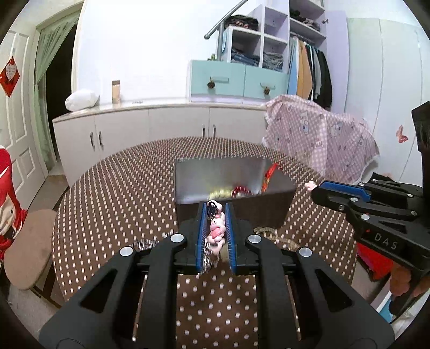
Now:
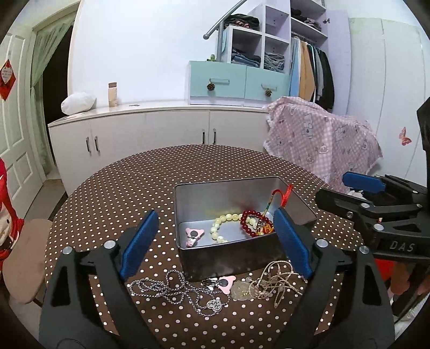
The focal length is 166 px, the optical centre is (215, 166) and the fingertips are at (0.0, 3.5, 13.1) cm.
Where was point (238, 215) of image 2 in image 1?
[230, 192]
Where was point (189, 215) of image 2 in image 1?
[187, 189]
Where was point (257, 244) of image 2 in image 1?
[242, 208]
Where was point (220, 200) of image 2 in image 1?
[214, 177]
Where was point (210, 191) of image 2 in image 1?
[205, 168]
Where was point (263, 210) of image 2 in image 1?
[253, 189]
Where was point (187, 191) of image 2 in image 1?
[185, 167]
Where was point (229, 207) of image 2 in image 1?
[222, 184]
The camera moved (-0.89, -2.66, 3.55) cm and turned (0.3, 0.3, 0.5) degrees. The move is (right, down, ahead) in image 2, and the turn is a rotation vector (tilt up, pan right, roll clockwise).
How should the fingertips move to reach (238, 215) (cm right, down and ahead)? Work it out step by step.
In image 1: (230, 192)
Lens distortion: too large to triangulate
Estimated depth ~ 22.6 cm
Right of the camera ~ 3.2 cm
Down from the camera ~ 6.9 cm
From the fingertips = (right, down, depth) - fingertips = (3.2, 6.9, 22.6) - (0.0, 3.5, 13.1) = (3.2, 3.4, 9.5) cm
If I closed now, would that point be between the fingertips? no
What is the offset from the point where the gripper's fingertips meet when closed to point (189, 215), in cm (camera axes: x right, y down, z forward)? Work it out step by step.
In image 1: (187, 189)
Lens distortion: small
With the camera's turn undone = (187, 189) rotated by (-0.3, -0.3, -0.5) degrees = (186, 190)
Disparity in y = 190 - 215 = -25 px
Pixels from centre = 190 - 166 = 24 px
Depth = (focal length * move down - pixels from centre * move ahead) / disparity = (166 * (-2.66) - 24 * 3.55) / (-25) = (-441.56 - 85.2) / (-25) = -526.76 / (-25) = 21.1 cm
Right of the camera ~ -3.5 cm
Down from the camera ~ 6.5 cm
From the fingertips = (right, down, depth) - fingertips = (-3.5, 6.5, 21.1) - (0.0, 3.5, 13.1) = (-3.5, 3.0, 8.0) cm
If I closed now, would that point be between the fingertips? no
